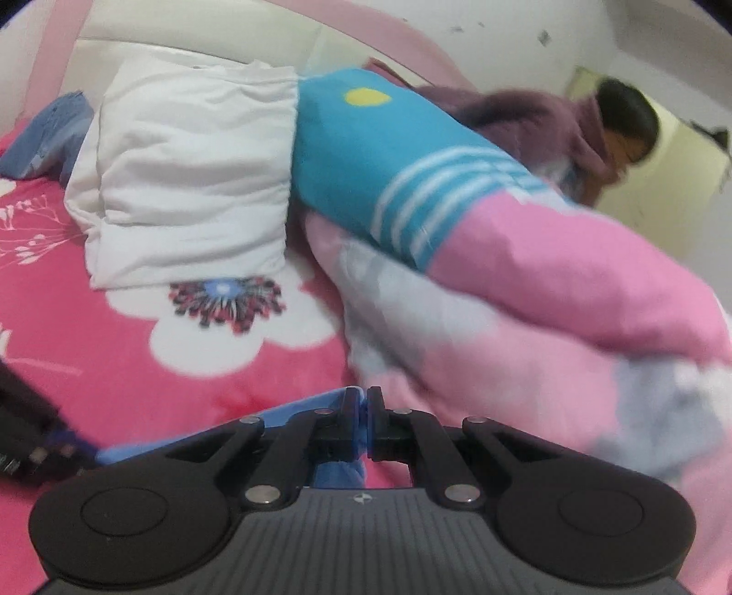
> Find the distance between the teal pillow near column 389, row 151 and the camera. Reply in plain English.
The distance between the lens and the teal pillow near column 389, row 151 is 31.7 cm.
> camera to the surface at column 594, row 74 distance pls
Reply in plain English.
The camera is separated from the surface at column 594, row 74 by 120.6 cm.
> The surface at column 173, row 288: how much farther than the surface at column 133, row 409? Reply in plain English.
The extra depth of the surface at column 173, row 288 over the surface at column 133, row 409 is 11.3 cm.
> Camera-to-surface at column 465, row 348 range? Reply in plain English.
The distance from the camera to the surface at column 465, row 348 comes out to 25.0 cm.
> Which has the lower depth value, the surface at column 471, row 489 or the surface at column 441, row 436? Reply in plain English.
Out of the surface at column 471, row 489 and the surface at column 441, row 436, closest to the camera is the surface at column 471, row 489.
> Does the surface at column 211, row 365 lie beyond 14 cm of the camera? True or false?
true
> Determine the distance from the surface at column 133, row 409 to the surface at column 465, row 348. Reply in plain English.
Taking depth into account, the surface at column 133, row 409 and the surface at column 465, row 348 are 24.4 cm apart.
